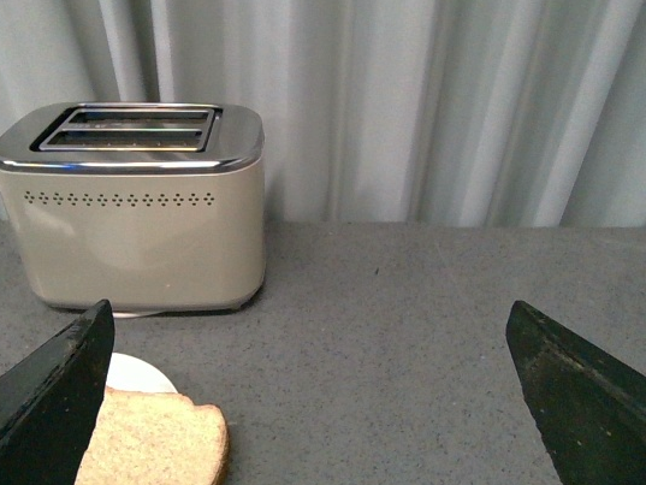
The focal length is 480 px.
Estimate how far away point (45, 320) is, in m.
0.50
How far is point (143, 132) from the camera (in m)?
0.46
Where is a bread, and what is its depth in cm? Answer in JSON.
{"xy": [160, 441], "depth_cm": 35.0}
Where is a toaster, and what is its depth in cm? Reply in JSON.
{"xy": [134, 200], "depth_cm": 42.3}
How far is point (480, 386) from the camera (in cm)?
42.4
